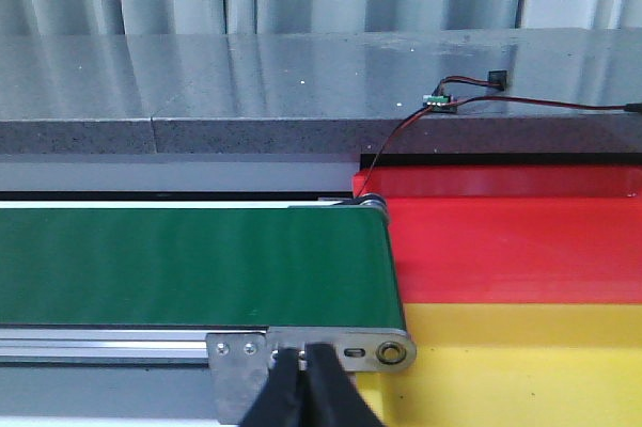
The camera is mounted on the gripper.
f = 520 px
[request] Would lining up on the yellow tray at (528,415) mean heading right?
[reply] yes
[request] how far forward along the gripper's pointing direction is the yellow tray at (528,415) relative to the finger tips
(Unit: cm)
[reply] Measured along the approach axis, the fingertips are short of the yellow tray at (528,415) by 15.4 cm.
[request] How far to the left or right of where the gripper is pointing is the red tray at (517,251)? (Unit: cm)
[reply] Centering the tool tip on the red tray at (517,251) calls for a sideways translation of 19.1 cm right.
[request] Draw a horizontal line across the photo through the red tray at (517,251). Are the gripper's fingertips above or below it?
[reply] In the photo, the gripper's fingertips are below the red tray at (517,251).
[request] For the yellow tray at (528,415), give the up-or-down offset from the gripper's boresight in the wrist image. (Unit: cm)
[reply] To line the gripper up with the yellow tray at (528,415) in its own frame, it must move 13.1 cm down.
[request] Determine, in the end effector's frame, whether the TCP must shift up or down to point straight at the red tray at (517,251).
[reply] For pointing at the red tray at (517,251), the required vertical shift in the gripper's frame is down.
